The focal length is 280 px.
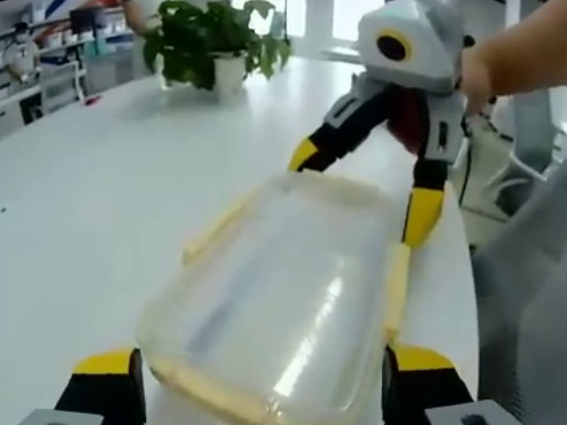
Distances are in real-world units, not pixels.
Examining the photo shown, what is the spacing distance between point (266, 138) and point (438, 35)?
0.357 meters

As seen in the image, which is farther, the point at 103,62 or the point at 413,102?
the point at 103,62

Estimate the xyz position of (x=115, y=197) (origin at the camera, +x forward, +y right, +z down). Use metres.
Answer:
(0.311, -0.208, -0.019)

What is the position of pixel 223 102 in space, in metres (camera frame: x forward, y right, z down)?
(0.665, -0.148, -0.276)

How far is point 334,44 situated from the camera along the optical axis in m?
4.703

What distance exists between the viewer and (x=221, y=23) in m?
0.541

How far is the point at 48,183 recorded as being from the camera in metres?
0.336

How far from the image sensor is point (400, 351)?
0.096 metres

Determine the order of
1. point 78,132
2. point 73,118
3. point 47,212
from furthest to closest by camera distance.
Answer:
1. point 73,118
2. point 78,132
3. point 47,212

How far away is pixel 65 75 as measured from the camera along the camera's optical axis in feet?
6.188

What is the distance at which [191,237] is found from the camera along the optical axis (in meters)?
0.263

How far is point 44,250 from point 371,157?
471 mm

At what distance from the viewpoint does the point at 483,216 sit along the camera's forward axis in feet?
5.288

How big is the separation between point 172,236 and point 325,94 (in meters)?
0.699

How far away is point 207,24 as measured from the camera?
0.536m

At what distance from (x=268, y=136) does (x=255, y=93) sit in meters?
0.354

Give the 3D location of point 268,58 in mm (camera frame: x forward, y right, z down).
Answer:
(685, -33, -414)

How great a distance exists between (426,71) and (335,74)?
116.8cm

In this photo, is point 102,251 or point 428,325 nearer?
point 428,325

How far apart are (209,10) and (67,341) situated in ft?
2.345

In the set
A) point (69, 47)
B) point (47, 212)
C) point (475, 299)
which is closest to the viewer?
point (475, 299)

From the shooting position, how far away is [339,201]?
8.69 inches

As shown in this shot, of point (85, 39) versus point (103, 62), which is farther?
point (85, 39)
